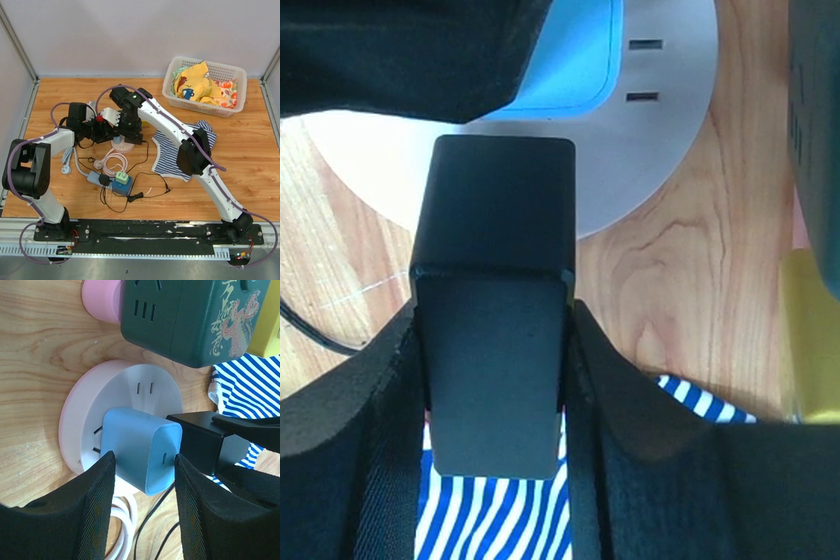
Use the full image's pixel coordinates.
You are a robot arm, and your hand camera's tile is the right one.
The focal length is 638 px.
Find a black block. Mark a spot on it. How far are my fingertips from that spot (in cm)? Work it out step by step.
Where the fingertips would meet: pixel (499, 312), depth ≈ 14.9 cm
Black block: pixel (493, 277), depth ≈ 11.0 cm
Forward = object depth − fingertip depth = 11.0 − 14.9 = -3.9 cm
Right of the fingertips ≈ 0.0 cm
Down from the fingertips ≈ -1.1 cm
Straight-line distance = √(forward² + right² + down²) = √((-3.9)² + 0.0² + (-1.1)²) = 4.1 cm
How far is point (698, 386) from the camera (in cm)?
24.7
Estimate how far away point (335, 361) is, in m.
0.24
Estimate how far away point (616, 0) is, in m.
0.10
